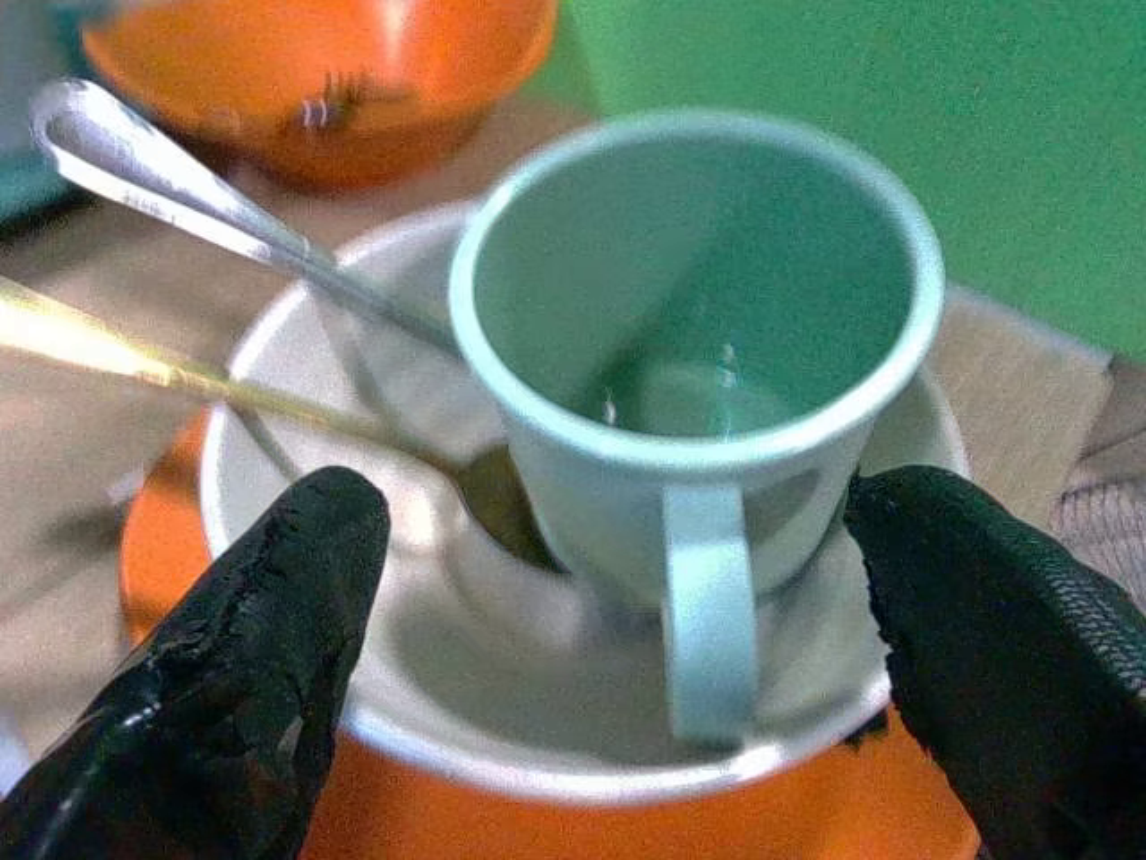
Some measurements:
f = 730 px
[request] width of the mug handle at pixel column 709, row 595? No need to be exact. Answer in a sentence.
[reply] A grasp on the mug handle at pixel column 709, row 595 requires a jaw opening of about 13 millimetres.
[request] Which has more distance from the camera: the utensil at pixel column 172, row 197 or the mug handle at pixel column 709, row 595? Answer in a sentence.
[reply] Between the mug handle at pixel column 709, row 595 and the utensil at pixel column 172, row 197, the object deeper in the scene is the utensil.
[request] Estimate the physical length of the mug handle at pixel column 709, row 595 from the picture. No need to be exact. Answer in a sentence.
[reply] The maximum extent of the mug handle at pixel column 709, row 595 is roughly 38 millimetres.
